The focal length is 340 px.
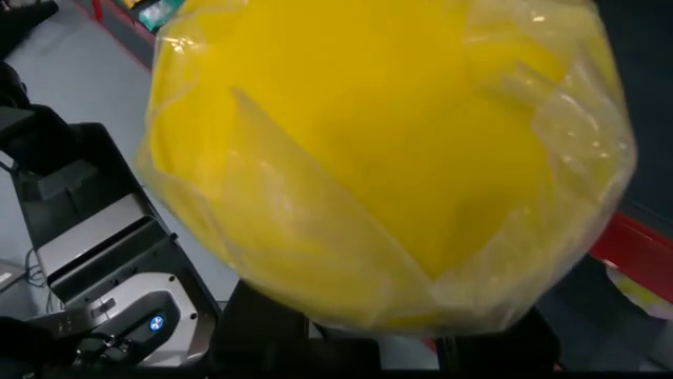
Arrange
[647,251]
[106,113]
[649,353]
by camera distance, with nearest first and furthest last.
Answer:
[647,251]
[649,353]
[106,113]

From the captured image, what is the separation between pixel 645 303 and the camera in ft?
1.760

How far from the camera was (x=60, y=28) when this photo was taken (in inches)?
86.21

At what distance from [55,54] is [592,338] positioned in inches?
109.11

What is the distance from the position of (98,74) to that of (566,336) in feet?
7.616

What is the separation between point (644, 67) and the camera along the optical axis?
11.49 inches

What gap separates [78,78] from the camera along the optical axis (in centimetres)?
191.8

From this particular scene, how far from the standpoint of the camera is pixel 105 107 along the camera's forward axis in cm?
176.8

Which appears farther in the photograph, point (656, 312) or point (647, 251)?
point (656, 312)

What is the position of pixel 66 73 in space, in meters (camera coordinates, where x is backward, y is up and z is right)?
(-1.956, 0.662, -1.498)

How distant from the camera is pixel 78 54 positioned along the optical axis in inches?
79.92

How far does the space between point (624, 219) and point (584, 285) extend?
44.2 centimetres

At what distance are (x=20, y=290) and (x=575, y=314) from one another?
6.302ft

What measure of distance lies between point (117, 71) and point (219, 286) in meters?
1.403

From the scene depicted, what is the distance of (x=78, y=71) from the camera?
6.400 feet

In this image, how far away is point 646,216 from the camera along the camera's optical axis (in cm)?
22.8

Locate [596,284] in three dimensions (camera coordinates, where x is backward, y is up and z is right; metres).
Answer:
(-0.582, -0.159, 0.445)

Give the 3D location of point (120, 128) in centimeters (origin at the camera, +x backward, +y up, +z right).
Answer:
(-168.1, 29.8, -102.9)

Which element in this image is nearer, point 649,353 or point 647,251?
point 647,251

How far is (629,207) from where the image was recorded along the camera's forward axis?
0.233m

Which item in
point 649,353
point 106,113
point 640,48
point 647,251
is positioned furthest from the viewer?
point 106,113

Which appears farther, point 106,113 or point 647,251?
point 106,113

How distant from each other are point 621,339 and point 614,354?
27mm
